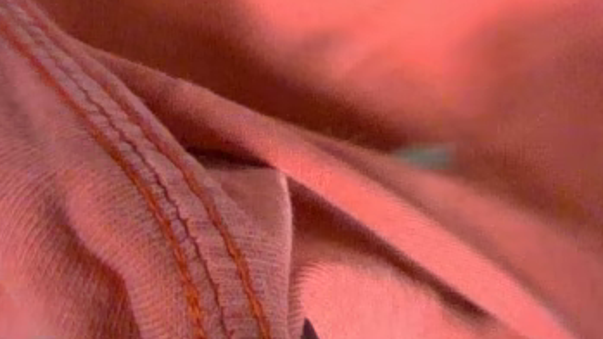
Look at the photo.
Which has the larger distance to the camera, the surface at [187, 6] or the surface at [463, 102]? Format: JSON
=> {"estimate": "surface at [463, 102]"}
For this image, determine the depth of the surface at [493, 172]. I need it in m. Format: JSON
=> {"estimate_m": 0.183}
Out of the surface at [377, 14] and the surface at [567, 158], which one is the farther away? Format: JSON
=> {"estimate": "surface at [567, 158]"}
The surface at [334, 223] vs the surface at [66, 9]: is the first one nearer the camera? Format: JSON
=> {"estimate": false}
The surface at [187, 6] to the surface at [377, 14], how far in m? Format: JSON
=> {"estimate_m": 0.055}
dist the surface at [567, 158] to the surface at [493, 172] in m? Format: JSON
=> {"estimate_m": 0.029}
